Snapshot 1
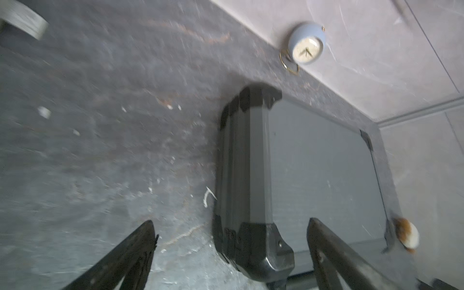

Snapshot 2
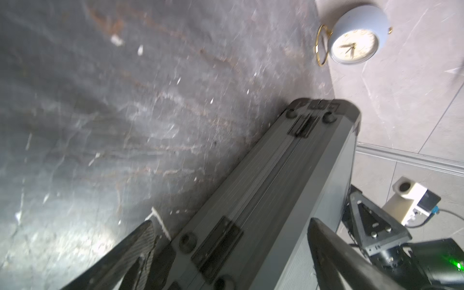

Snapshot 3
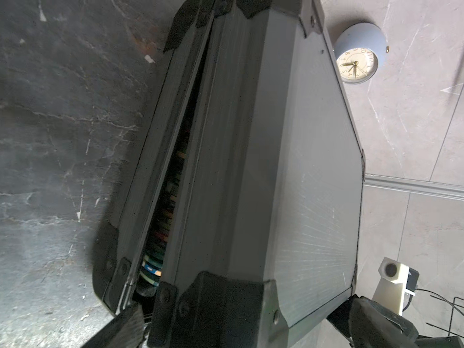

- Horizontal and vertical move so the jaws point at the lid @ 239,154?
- To aim the arm at the lid @ 239,154, jog it 0.003 metres left and 0.057 metres up.
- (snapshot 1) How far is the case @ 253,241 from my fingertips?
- Measured at the fingertips, my distance to the case @ 253,241 is 0.078 metres.
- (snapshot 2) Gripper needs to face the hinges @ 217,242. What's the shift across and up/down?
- In its own frame, the gripper should go toward the hinges @ 217,242 by 0.013 metres left and 0.056 metres down.
